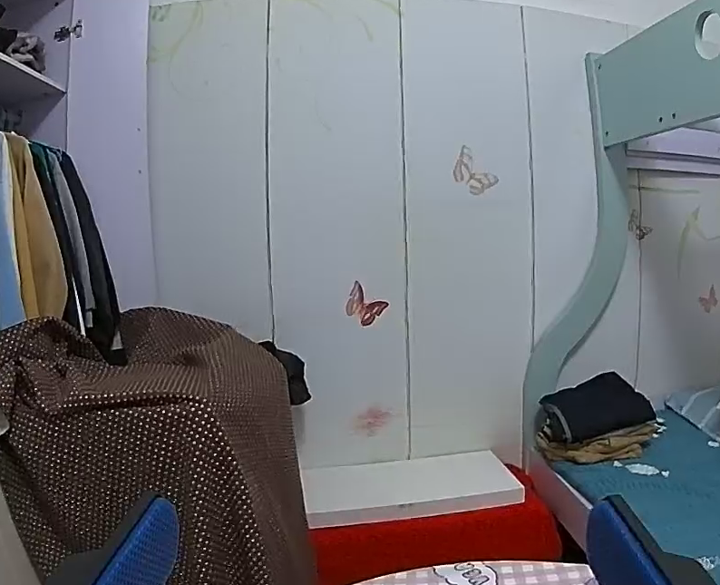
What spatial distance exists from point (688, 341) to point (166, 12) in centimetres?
204.1

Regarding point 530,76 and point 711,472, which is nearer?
point 711,472

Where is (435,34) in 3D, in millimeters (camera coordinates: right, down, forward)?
(224, -797, 1577)

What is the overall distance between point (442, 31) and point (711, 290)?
1269 millimetres

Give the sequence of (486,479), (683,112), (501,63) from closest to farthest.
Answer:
(683,112) < (486,479) < (501,63)

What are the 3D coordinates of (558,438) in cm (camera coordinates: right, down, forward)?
(55.4, 40.1, 144.9)

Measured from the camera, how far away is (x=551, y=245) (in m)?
1.654

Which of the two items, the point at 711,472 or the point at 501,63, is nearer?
the point at 711,472

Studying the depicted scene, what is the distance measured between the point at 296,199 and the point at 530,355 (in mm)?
858

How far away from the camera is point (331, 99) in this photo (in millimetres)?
1571

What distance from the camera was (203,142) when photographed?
5.089ft

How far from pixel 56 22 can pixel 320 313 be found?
48.69 inches

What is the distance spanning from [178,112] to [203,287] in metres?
0.533

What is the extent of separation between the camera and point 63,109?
1407 millimetres

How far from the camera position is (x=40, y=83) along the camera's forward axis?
1273 millimetres

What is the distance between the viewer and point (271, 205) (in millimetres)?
1585

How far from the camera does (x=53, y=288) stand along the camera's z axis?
1.114 metres

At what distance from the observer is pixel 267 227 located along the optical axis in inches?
62.63

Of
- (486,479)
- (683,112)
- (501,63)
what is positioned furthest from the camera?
(501,63)

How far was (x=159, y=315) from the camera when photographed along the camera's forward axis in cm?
140.3

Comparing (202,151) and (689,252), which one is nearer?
(202,151)

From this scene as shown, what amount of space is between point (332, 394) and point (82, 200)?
2.993ft

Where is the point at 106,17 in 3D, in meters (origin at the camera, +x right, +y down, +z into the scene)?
(-0.759, -0.838, 1.403)
